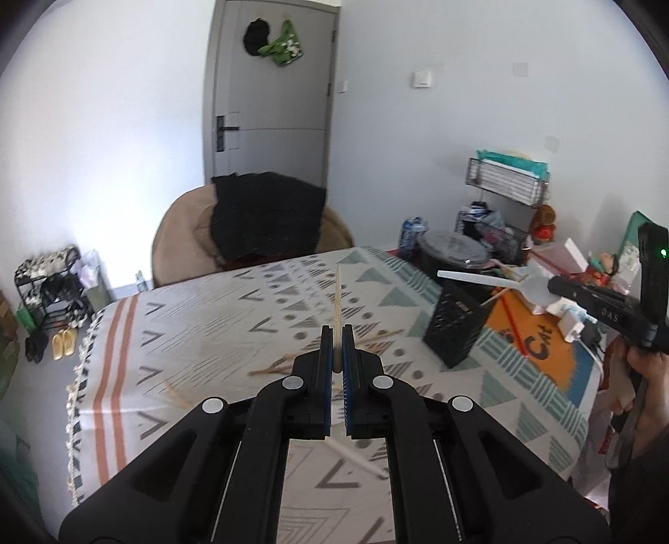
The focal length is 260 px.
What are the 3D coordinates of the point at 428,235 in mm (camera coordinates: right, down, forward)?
(204, -71, 529)

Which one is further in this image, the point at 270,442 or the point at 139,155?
the point at 139,155

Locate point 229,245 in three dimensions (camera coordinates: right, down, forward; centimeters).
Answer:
(-23.9, -5.1, 55.3)

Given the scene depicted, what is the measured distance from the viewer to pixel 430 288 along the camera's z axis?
500mm

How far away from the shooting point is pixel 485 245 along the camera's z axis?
2.456ft

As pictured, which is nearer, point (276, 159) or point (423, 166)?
point (423, 166)

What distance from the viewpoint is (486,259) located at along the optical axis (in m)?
0.46

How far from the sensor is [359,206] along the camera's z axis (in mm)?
1587

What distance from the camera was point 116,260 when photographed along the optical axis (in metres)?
1.29

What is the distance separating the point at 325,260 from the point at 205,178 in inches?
49.91

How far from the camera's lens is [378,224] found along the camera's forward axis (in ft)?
4.83

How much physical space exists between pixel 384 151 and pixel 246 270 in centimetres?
107.6

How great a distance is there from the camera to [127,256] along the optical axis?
4.383 ft

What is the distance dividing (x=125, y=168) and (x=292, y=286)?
147.7cm

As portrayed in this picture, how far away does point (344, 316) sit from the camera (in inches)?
17.13

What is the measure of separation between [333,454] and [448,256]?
0.39 m

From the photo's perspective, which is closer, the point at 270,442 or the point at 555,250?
the point at 270,442

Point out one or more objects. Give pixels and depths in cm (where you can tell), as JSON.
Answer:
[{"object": "wooden chopstick", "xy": [337, 301]}, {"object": "black slotted utensil holder", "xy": [454, 327], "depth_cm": 33.2}, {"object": "patterned tablecloth", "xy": [209, 335], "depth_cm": 36.2}, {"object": "shoe rack", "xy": [50, 289]}]
